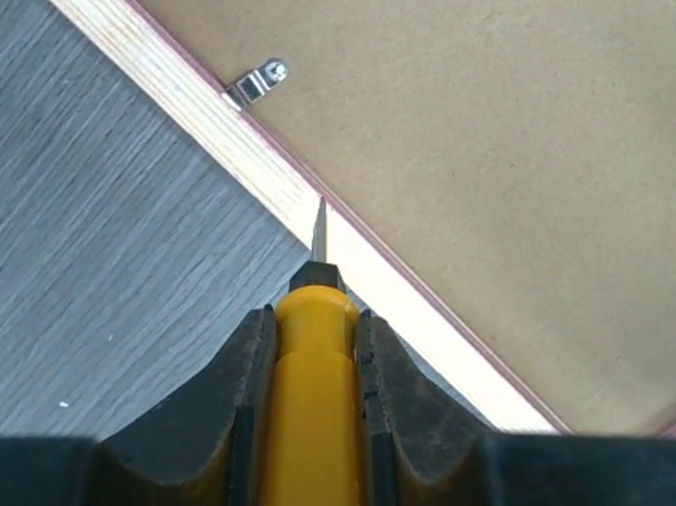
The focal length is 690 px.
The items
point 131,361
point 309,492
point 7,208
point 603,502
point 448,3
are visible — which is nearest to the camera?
point 603,502

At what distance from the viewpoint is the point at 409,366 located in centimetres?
10.9

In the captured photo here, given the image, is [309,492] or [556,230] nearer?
[309,492]

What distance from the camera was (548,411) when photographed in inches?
11.03

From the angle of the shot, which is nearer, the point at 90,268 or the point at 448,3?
the point at 448,3

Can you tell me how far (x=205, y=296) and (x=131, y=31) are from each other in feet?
0.32

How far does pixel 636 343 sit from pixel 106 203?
7.98 inches

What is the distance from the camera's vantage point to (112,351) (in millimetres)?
257

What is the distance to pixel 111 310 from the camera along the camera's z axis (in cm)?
25.0

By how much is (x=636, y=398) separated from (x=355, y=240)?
5.42 inches

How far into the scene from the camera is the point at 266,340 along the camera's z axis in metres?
0.12

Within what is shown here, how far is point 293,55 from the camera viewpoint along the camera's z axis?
0.693 feet

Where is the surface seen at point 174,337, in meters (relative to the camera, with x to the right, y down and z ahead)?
(-0.061, 0.031, 0.256)

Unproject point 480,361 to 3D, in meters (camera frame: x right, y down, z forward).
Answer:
(0.052, 0.040, 0.256)

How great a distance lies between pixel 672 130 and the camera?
0.23 meters

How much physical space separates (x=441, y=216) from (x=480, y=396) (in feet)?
0.24

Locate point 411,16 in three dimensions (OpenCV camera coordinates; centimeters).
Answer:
(2.2, -7.2, 20.8)

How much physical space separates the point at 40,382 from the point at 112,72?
0.403 ft

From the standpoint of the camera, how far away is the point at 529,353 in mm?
268

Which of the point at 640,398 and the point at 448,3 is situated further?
the point at 640,398

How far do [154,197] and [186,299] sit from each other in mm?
40

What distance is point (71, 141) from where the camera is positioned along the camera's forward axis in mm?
224

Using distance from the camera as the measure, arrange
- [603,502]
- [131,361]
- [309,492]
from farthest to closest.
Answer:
[131,361] > [309,492] > [603,502]
